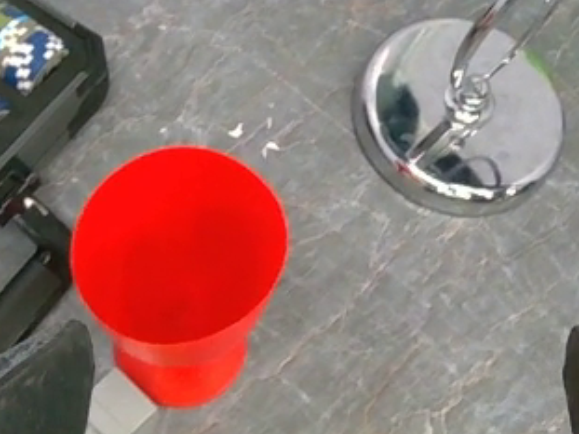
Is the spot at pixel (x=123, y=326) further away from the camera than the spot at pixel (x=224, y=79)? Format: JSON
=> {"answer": false}
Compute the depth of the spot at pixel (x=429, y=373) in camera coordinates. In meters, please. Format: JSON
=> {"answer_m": 0.478}
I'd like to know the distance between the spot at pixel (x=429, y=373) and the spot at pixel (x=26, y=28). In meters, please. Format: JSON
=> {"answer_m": 0.305}
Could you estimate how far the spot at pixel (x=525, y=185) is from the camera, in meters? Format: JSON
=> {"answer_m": 0.520}
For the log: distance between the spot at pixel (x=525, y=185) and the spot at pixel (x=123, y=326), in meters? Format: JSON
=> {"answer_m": 0.302}
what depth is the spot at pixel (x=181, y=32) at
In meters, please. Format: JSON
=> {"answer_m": 0.551}
